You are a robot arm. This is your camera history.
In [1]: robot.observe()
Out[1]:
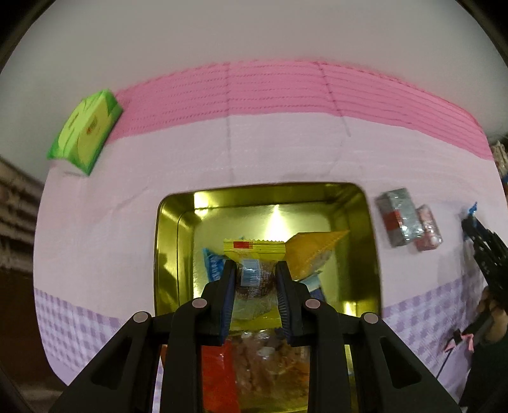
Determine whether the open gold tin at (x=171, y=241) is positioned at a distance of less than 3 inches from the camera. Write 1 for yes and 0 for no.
0
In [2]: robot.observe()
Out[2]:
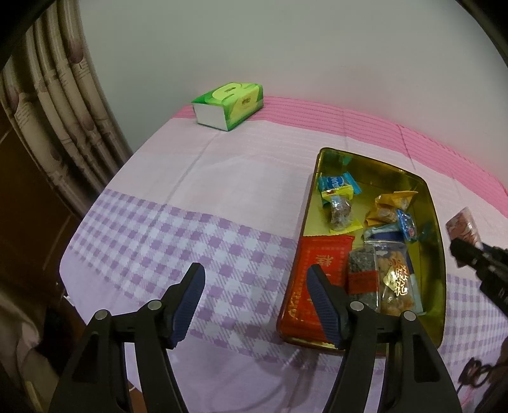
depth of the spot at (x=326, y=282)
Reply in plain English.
Seen from the camera, the spot at (x=326, y=282) lies at a depth of 3.6 inches.
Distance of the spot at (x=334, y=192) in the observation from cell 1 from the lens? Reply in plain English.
Measured from the camera, the spot at (x=334, y=192) in the observation from cell 1 is 6.5 inches away.
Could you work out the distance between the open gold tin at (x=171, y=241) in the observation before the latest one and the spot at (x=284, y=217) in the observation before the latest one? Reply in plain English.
The Euclidean distance from the open gold tin at (x=171, y=241) in the observation before the latest one to the spot at (x=284, y=217) in the observation before the latest one measures 4.3 inches.
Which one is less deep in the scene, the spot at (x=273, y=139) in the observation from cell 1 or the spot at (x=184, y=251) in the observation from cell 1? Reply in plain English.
Measured from the camera, the closer of the spot at (x=273, y=139) in the observation from cell 1 and the spot at (x=184, y=251) in the observation from cell 1 is the spot at (x=184, y=251) in the observation from cell 1.
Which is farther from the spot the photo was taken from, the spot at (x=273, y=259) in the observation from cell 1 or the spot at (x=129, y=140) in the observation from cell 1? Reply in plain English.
Between the spot at (x=273, y=259) in the observation from cell 1 and the spot at (x=129, y=140) in the observation from cell 1, the greater distance from the camera belongs to the spot at (x=129, y=140) in the observation from cell 1.
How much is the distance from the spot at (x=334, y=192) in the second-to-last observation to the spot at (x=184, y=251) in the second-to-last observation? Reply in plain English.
The 3D distance between the spot at (x=334, y=192) in the second-to-last observation and the spot at (x=184, y=251) in the second-to-last observation comes to 6.0 inches.
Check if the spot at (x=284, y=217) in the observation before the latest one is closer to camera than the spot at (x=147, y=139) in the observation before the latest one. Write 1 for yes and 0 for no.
1
